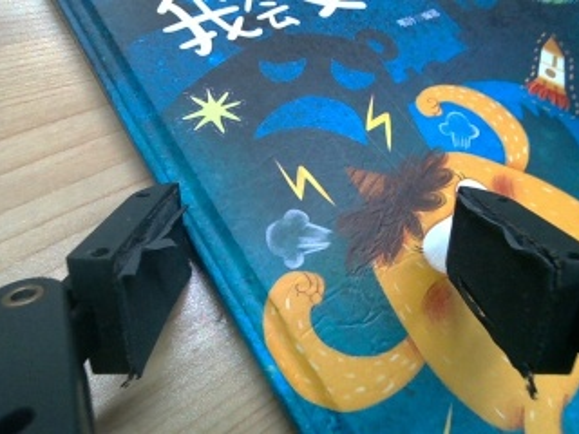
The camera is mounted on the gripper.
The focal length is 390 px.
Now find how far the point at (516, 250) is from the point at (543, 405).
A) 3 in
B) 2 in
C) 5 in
B)
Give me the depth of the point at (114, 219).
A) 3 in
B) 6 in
A)
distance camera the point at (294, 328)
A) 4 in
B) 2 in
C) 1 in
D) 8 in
A)
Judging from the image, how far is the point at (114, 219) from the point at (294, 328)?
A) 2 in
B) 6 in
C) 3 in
A)
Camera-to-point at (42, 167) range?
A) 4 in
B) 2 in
A)
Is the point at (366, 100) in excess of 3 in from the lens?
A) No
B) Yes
B)
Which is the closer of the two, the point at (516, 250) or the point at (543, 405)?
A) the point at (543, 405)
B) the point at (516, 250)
B)
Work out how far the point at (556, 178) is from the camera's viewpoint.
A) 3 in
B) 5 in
B)
